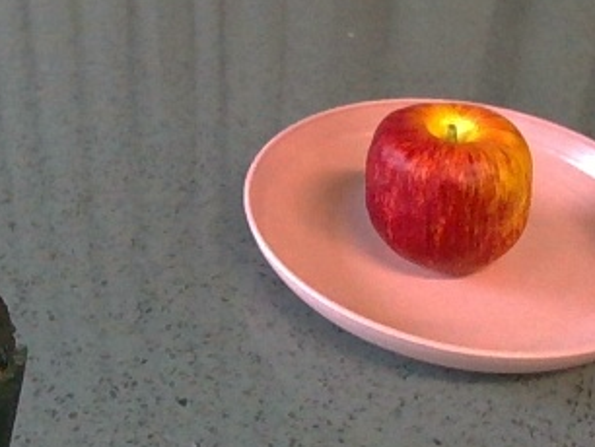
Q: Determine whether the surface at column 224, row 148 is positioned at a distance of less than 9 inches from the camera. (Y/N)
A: N.
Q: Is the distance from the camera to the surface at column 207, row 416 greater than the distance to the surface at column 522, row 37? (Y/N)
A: N.
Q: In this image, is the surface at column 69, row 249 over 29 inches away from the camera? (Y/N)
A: N.
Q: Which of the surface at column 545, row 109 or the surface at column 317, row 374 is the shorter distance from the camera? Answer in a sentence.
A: The nearer one is the surface at column 317, row 374.
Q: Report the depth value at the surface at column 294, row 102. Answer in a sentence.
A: I'd estimate 19.3 inches.
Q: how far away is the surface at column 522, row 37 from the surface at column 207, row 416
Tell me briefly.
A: Best guess: 17.2 inches.
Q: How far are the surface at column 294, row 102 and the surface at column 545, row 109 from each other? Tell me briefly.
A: 6.3 inches
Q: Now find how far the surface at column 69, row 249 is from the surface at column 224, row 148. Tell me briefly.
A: approx 4.6 inches
